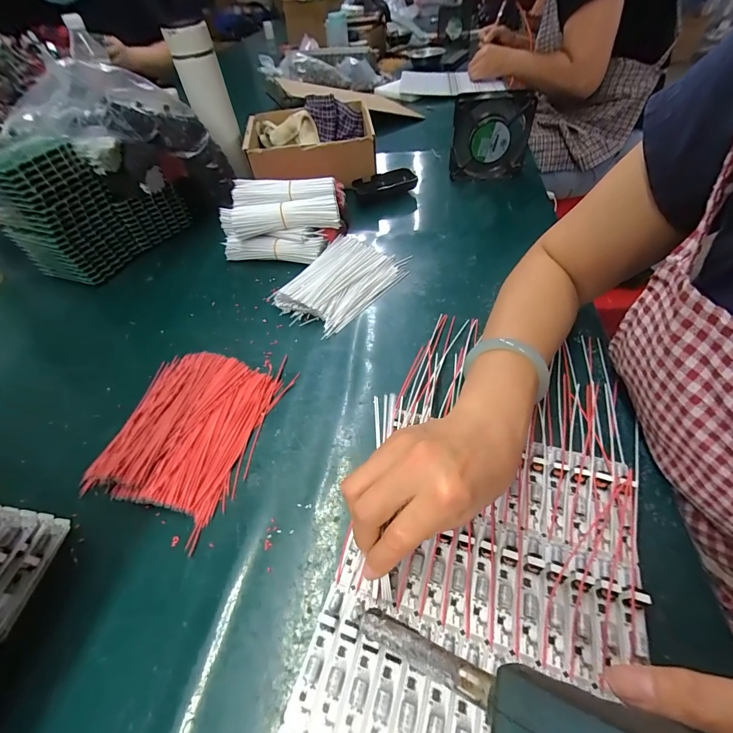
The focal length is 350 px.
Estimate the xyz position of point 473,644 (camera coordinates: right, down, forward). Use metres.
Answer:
(0.067, 0.174, 0.221)

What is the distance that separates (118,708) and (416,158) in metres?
0.833

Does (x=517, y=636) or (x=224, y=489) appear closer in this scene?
(x=517, y=636)

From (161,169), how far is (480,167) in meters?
0.504

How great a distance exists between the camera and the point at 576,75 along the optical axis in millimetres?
836

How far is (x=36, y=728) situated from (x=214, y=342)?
0.314 metres

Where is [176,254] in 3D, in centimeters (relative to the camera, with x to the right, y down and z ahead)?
(-28.5, -16.8, 52.8)

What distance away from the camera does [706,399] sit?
0.212 m

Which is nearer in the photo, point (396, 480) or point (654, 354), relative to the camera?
point (396, 480)

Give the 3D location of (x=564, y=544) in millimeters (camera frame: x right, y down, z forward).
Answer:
(141, 127, 252)

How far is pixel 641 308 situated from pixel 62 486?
0.492 m

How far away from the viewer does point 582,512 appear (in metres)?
0.262

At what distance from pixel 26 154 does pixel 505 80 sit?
1.031 metres

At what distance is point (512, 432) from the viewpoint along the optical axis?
24.8cm

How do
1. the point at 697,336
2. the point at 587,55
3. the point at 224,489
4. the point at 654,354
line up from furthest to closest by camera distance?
the point at 587,55, the point at 224,489, the point at 654,354, the point at 697,336

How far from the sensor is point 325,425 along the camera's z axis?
13.11 inches

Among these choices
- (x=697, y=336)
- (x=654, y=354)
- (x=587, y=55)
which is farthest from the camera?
(x=587, y=55)

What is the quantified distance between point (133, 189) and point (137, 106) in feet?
0.321

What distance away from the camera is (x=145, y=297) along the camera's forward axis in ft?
1.553

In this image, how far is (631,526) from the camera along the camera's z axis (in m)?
0.253

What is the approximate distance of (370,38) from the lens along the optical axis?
47.24 inches

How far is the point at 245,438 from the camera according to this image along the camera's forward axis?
327mm
